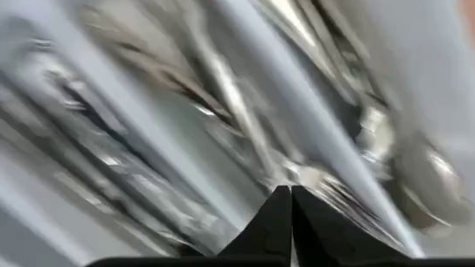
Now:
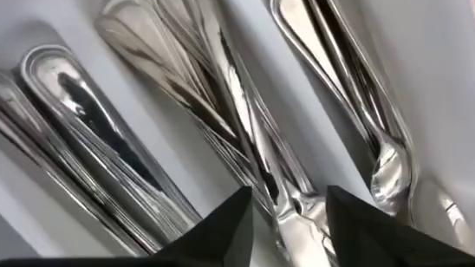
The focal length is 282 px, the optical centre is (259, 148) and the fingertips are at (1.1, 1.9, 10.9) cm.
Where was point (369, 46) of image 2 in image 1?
[350, 17]
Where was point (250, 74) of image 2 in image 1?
[238, 58]
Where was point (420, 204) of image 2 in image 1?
[410, 165]
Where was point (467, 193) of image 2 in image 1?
[454, 147]
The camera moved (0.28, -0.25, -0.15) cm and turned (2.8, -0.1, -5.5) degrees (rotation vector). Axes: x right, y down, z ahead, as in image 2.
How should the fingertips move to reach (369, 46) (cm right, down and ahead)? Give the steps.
Same point in image 1: (350, 17)
Lens distortion: small
Corrected for the turn = (350, 17) rotated by (-2.8, 0.1, 5.5) degrees = (360, 42)
Shift in x = 360 - 369 = -9 px, too small to triangulate
Estimated depth ≈ 12.6 cm
Right of the camera = (x - centre x) × depth / focal length = (369 - 259) × 12.6 / 282 = 4.9 cm
Down from the camera = (y - centre y) × depth / focal length = (46 - 148) × 12.6 / 282 = -4.6 cm
Offset = (right, down, depth) - fingertips = (4.9, -4.6, 12.6) - (1.1, 1.9, 10.9) = (3.8, -6.5, 1.7) cm
Would the fingertips close on that exact spot? no
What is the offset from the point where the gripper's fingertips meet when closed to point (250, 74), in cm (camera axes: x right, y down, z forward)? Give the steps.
Same point in image 1: (238, 58)
Lens distortion: small
Corrected for the turn = (238, 58) rotated by (-2.8, 0.1, 5.5) degrees = (247, 71)
Shift in x = 247 - 250 = -3 px, too small to triangulate
Estimated depth ≈ 12.0 cm
Right of the camera = (x - centre x) × depth / focal length = (250 - 259) × 12.0 / 282 = -0.4 cm
Down from the camera = (y - centre y) × depth / focal length = (74 - 148) × 12.0 / 282 = -3.1 cm
Offset = (right, down, depth) - fingertips = (-0.4, -3.1, 12.0) - (1.1, 1.9, 10.9) = (-1.5, -5.0, 1.1) cm
Would the fingertips close on that exact spot? no
